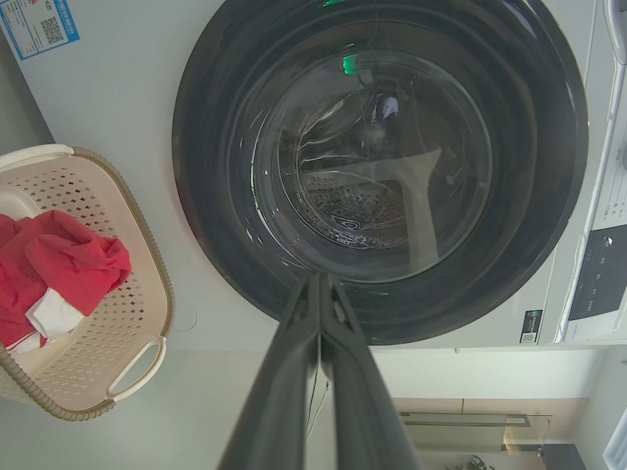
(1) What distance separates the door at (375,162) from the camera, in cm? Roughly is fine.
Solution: 42 cm
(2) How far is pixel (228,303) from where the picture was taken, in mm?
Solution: 489 mm
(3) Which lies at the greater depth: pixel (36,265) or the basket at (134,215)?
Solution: the basket at (134,215)
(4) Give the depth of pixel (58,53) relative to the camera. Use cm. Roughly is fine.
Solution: 36 cm
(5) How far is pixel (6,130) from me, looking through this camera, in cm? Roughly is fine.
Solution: 41 cm
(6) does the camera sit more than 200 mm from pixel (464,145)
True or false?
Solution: true
